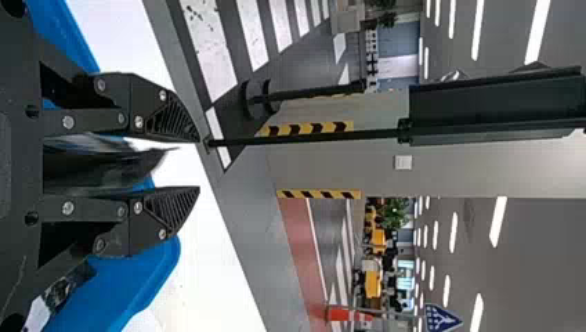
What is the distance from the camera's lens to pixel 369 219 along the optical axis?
425.76 inches

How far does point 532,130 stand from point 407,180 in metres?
1.120

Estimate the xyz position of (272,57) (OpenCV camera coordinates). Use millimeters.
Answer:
(-201, -1057, 2939)

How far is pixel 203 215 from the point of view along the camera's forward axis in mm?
519

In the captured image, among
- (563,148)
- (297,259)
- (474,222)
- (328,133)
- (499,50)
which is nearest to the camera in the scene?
(328,133)

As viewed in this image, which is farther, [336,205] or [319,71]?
[336,205]

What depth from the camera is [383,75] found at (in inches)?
453.17

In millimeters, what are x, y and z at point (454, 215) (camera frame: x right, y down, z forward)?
(4007, 1256, 7423)

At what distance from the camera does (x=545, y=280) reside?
328.3 cm

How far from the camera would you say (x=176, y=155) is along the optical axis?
1.495 ft

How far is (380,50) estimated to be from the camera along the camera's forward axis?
449.86 inches

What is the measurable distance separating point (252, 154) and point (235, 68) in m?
0.679

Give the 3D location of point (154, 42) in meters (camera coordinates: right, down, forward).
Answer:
(-0.196, -0.173, 0.419)

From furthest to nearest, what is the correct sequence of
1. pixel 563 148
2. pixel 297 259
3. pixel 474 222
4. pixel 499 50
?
pixel 474 222
pixel 499 50
pixel 297 259
pixel 563 148

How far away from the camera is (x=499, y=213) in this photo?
4524 mm

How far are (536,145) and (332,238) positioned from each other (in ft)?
13.141

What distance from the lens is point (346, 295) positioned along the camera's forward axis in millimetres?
7148

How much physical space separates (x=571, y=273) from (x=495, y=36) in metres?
3.574

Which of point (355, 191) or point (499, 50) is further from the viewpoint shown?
point (499, 50)

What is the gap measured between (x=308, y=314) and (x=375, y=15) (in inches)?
422.98

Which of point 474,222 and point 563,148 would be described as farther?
point 474,222

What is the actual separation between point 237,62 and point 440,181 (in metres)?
1.854

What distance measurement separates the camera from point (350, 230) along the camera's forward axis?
7.940 m
